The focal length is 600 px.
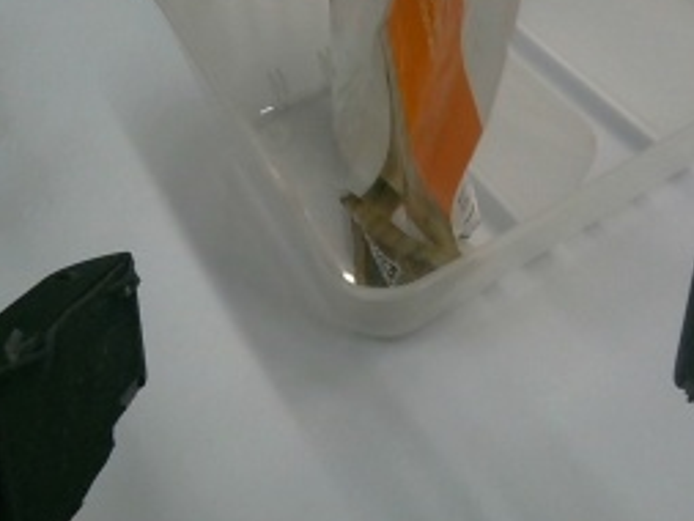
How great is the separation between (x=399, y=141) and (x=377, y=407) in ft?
0.299

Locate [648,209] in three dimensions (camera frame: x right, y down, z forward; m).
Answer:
(0.120, -0.020, 0.234)

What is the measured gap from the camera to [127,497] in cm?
19.3

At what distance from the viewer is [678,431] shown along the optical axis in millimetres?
191

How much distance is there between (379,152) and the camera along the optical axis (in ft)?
0.594

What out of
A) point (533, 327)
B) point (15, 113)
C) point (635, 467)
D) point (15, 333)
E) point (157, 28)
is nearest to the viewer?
point (15, 333)

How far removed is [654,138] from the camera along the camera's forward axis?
0.815ft

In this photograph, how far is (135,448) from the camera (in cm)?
20.0

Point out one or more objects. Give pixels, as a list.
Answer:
- orange-and-white packet (423,39)
- clear tub (656,50)

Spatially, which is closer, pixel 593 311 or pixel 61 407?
pixel 61 407

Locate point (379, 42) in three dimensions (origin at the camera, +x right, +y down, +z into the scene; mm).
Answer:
(9, -61, 163)

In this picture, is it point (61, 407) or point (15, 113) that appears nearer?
point (61, 407)

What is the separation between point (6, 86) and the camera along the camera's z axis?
0.294m

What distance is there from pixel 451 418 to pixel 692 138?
127 mm

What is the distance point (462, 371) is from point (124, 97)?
20.3cm

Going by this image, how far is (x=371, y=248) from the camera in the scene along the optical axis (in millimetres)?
212

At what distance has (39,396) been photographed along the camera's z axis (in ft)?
0.218

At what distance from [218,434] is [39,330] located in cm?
14.1
